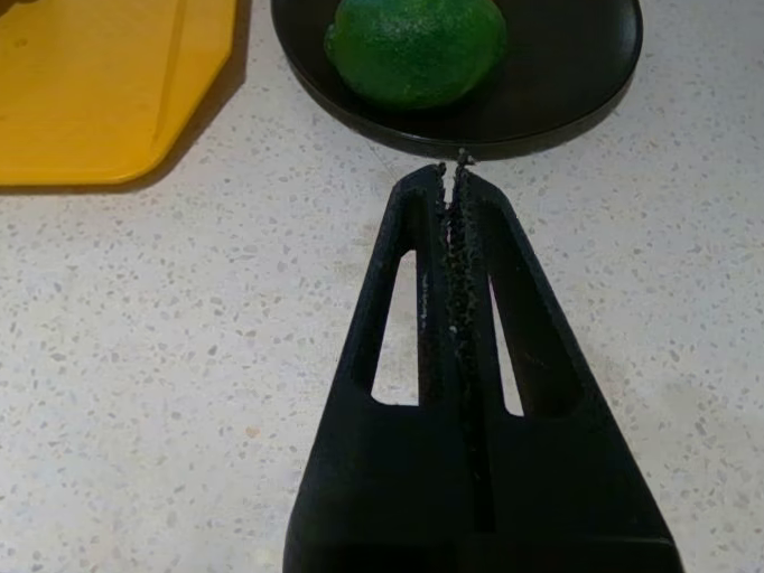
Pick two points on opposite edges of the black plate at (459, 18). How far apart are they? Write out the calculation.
Real size: about 19.8 cm
Opposite edges: (275, 25), (640, 12)
Size in pixels = sqrt((640 - 275)^2 + (25 - 12)^2) = 365 px
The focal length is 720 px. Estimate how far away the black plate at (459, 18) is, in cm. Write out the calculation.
Distance = focal length * real size / size in pixels = 720 * 19.8 / 365 = 39.1 cm
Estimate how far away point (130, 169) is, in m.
0.331
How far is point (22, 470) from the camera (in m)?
0.271
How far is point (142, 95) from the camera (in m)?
0.369
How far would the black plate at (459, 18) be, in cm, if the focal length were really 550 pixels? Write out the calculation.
Distance = focal length * real size / size in pixels = 550 * 19.8 / 365 = 29.8 cm
